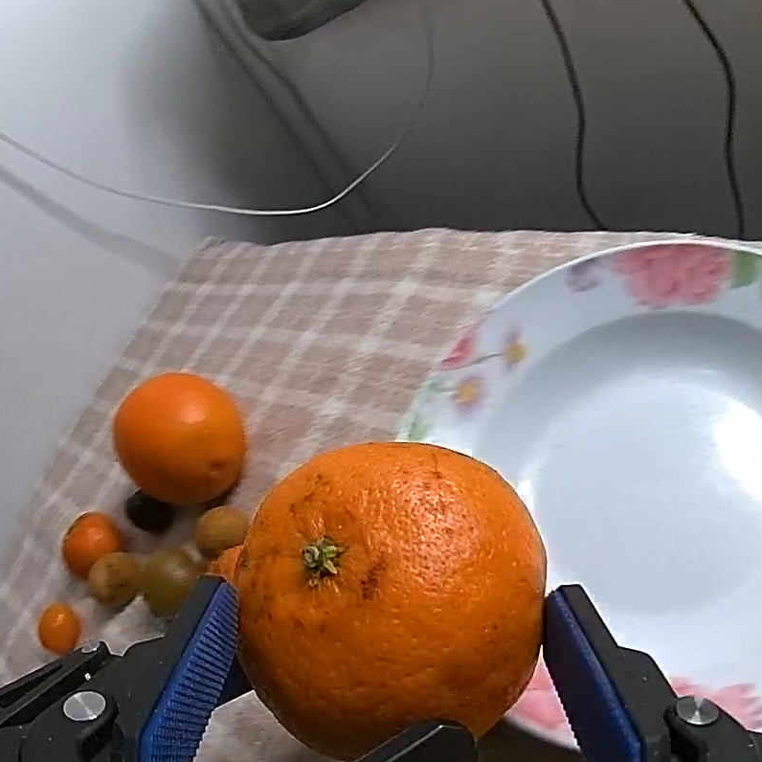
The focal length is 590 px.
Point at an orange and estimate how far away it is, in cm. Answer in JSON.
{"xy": [392, 564], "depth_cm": 10.5}
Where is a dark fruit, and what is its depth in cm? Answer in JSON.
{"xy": [153, 516], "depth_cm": 29.6}
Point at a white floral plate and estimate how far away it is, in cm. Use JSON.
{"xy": [717, 443], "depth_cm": 17.7}
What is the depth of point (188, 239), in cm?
48.0
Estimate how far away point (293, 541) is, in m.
0.115
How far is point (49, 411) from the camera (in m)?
0.416
